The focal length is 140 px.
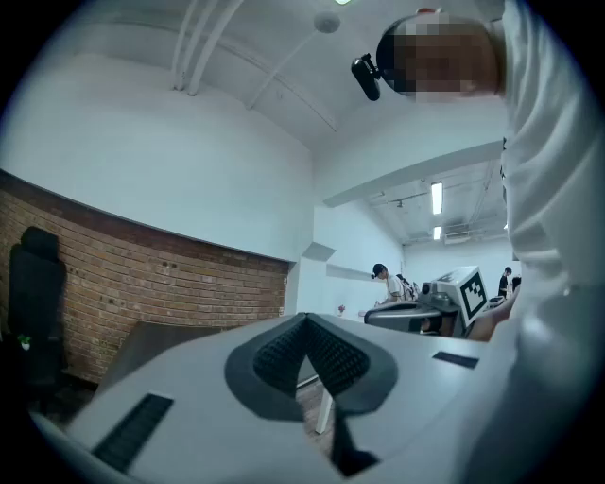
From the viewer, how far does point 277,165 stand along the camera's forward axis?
1.518 meters

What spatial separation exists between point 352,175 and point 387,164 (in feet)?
1.215

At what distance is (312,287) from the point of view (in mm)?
1526

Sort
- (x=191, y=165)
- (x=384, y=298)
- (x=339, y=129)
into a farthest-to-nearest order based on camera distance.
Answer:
1. (x=384, y=298)
2. (x=339, y=129)
3. (x=191, y=165)

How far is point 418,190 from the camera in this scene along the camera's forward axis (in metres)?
2.442

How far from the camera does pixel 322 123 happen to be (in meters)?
1.602

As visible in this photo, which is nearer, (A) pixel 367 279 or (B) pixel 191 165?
(B) pixel 191 165

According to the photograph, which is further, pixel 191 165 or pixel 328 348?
pixel 191 165

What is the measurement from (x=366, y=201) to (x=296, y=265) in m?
2.567

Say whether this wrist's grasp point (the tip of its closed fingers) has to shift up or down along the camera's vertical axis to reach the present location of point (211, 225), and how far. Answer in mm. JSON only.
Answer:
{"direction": "up", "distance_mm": 182}

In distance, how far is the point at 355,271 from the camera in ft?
8.004

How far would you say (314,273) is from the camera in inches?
62.15

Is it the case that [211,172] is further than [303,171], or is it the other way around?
[303,171]

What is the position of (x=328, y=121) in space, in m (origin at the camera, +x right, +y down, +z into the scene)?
(0.346, -1.637, 1.582)

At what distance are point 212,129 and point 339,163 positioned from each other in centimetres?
141.9

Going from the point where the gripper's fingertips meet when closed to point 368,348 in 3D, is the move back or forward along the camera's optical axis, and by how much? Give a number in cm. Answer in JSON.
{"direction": "back", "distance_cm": 5.3}

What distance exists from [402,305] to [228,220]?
3.963 feet

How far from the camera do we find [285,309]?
4.779 feet

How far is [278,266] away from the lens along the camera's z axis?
1517 mm

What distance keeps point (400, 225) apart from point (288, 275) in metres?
4.121

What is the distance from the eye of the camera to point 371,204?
322.8cm

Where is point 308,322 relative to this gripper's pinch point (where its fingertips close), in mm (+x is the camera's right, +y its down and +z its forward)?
(-3, 11, -6)

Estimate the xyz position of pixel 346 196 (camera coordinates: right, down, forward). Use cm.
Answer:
(47.3, -50.1, 147.8)

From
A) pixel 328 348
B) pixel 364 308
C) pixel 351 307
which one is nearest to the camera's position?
pixel 328 348

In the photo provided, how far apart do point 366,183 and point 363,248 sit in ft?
5.505

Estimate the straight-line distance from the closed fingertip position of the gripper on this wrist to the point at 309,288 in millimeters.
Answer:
1460

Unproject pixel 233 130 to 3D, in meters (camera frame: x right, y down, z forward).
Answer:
(-0.726, -1.159, 1.178)
